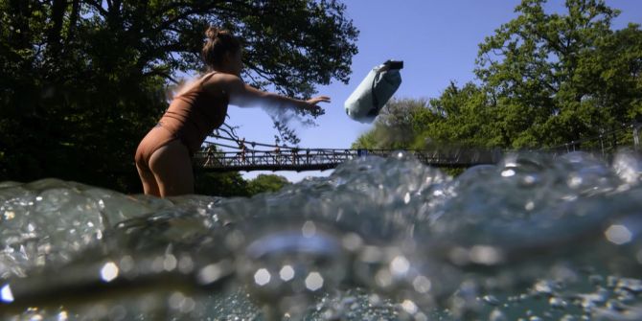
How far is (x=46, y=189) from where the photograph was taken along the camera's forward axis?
103 cm

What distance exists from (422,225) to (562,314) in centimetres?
20

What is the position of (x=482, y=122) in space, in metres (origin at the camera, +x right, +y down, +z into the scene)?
(6.97, -1.65, 24.56)

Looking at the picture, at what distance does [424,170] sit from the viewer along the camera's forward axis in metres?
0.97

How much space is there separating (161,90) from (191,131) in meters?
0.74

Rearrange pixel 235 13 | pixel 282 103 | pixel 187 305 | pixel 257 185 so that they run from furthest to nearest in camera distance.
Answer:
pixel 257 185
pixel 235 13
pixel 282 103
pixel 187 305

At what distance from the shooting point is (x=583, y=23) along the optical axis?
24016mm

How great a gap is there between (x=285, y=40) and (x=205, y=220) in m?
13.5

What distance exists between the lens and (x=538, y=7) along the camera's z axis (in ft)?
81.1

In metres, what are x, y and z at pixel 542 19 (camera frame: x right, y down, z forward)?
(9.56, -6.07, 24.53)

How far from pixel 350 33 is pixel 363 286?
1496cm

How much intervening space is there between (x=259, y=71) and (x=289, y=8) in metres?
1.79

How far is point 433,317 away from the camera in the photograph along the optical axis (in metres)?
0.60

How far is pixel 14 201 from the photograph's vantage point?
1.00 meters

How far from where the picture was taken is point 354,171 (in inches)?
41.6

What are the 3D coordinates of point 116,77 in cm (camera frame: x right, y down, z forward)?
(-433, -176, 1205)

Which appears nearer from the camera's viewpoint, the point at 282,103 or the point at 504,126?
the point at 282,103

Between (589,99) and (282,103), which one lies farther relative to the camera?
(589,99)

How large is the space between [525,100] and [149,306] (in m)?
24.9

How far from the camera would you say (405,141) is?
2332 mm

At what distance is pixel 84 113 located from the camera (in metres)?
13.2

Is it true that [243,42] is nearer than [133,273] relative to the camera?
No

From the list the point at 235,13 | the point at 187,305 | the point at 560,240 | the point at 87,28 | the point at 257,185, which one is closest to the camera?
the point at 560,240
